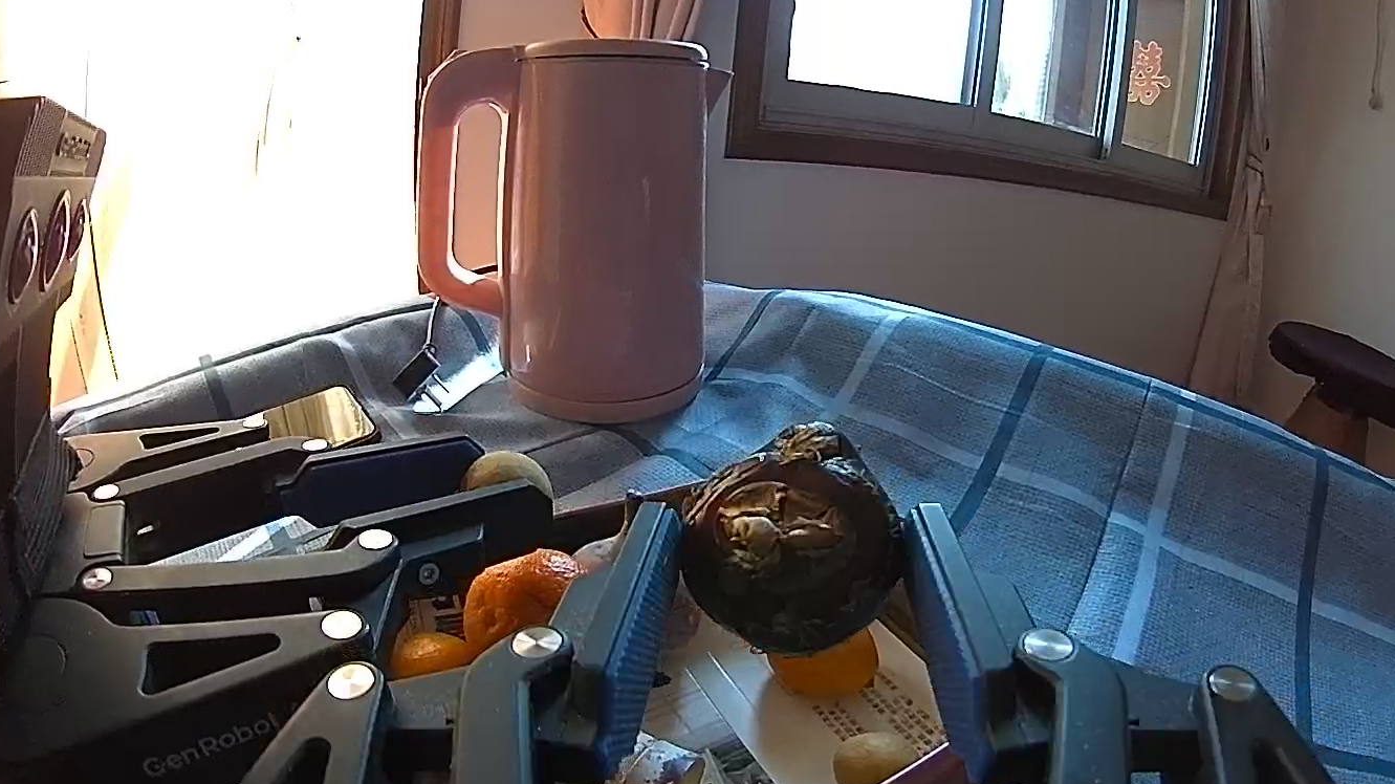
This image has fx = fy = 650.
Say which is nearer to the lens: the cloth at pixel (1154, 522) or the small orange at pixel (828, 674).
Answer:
The small orange
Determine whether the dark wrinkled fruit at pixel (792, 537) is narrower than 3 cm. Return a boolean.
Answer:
False
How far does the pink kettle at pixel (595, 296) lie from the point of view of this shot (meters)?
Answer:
0.369 m
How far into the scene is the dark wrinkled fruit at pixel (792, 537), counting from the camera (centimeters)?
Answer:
10.9 cm
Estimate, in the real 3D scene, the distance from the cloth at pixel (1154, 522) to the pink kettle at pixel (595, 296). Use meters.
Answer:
0.346 m
